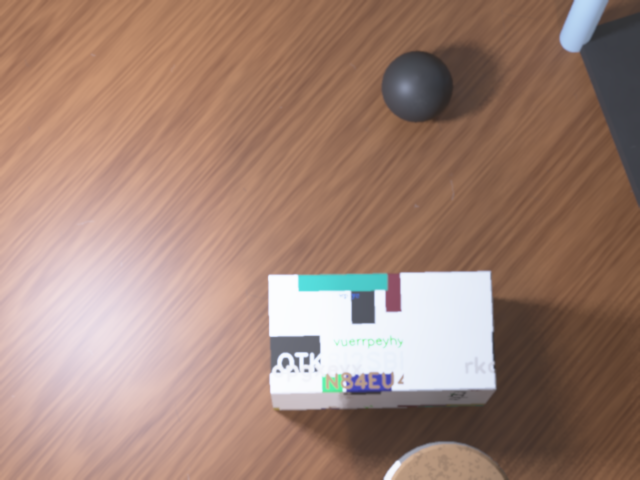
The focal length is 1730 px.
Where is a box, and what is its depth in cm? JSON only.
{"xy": [381, 340], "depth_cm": 94.7}
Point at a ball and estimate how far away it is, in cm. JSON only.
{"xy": [417, 86], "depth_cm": 101.2}
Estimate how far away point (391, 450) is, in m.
1.007
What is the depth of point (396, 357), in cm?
94.5
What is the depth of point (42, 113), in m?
1.051
